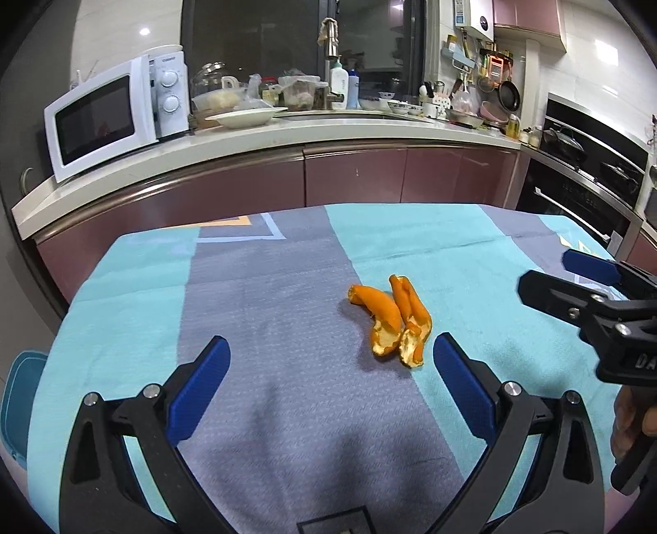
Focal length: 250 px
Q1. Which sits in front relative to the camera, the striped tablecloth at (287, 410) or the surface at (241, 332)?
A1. striped tablecloth at (287, 410)

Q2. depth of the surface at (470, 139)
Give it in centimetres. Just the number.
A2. 80.5

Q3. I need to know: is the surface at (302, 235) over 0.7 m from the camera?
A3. no

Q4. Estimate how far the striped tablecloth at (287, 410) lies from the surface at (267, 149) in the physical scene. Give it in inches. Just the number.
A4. 20.2

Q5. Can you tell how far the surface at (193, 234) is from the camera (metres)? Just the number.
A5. 0.290

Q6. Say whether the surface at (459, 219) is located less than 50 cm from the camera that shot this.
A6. yes

